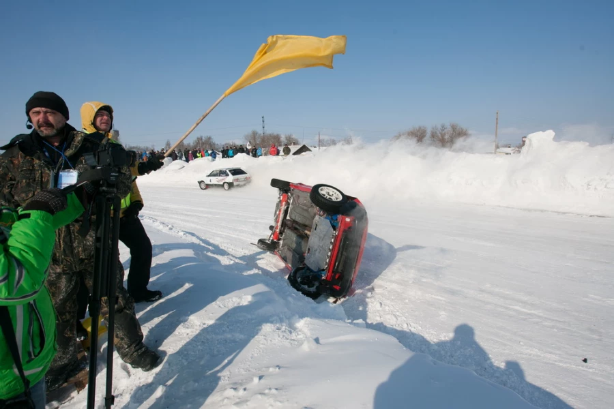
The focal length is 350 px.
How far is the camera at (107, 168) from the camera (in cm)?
216.2
